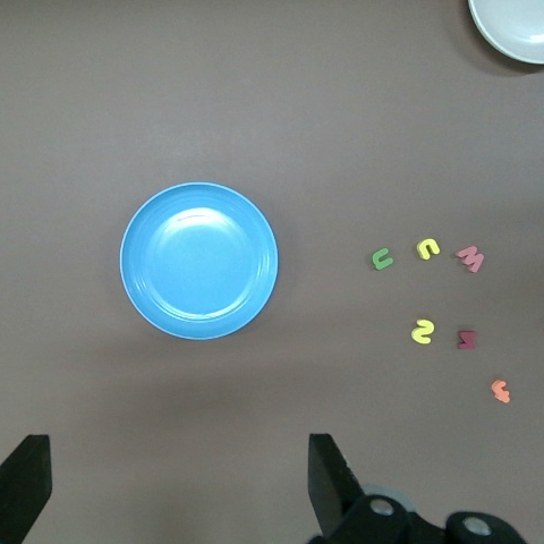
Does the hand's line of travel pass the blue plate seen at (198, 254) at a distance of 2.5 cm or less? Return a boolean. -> false
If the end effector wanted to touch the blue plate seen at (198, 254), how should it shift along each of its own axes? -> left: 0.3 cm / up: 5.6 cm / forward: 40.8 cm
